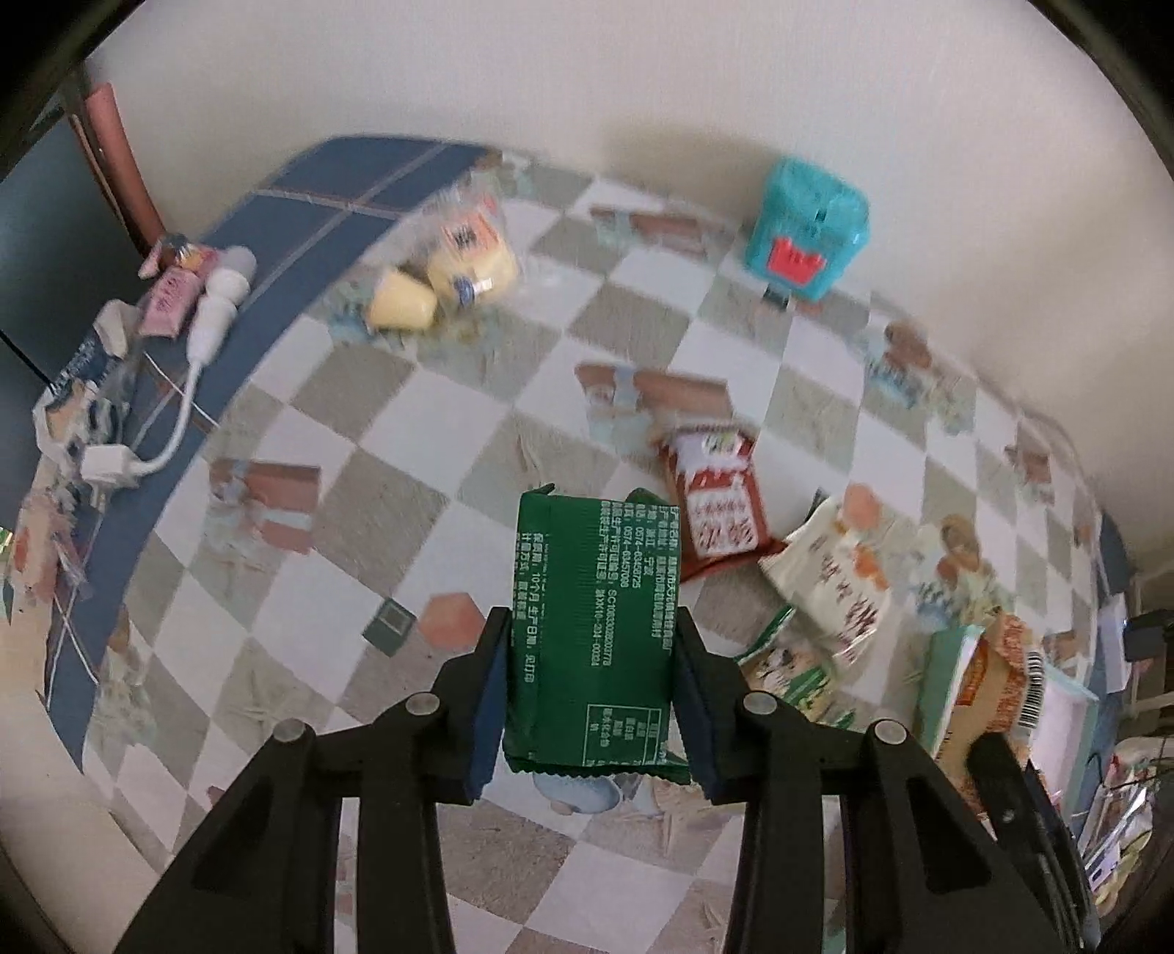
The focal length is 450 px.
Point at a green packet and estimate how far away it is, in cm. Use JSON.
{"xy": [594, 638], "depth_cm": 10.3}
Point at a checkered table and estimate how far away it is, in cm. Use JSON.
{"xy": [308, 439], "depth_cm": 22.6}
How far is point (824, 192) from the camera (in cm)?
22.7
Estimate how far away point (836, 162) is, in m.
0.24
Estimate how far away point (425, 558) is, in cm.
21.1
